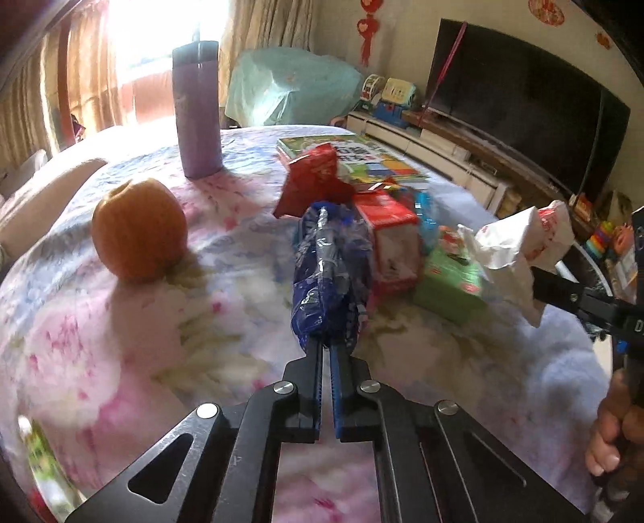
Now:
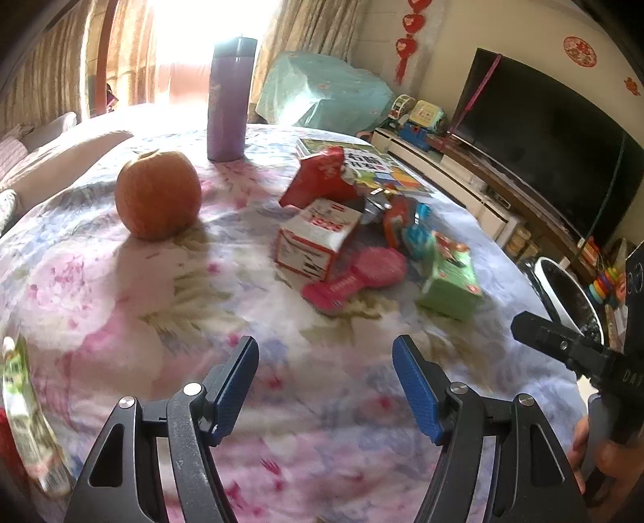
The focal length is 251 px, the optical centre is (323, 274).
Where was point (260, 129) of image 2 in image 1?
[235, 134]
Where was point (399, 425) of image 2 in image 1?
hidden
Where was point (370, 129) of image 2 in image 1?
[343, 114]
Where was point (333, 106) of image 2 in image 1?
[303, 97]
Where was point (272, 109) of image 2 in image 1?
[241, 109]
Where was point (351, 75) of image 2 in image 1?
[317, 63]
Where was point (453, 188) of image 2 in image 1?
[436, 161]
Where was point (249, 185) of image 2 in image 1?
[235, 200]
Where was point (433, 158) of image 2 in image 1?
[412, 134]
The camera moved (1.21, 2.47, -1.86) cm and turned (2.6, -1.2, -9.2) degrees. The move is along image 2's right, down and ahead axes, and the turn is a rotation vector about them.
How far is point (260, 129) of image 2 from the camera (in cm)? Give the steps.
Same point in image 1: (235, 134)
Lens distortion: too large to triangulate
Depth by eye ≈ 46.5 cm
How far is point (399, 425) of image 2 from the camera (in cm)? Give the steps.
Same point in image 1: hidden, so can't triangulate
Depth by eye ≈ 14.3 cm
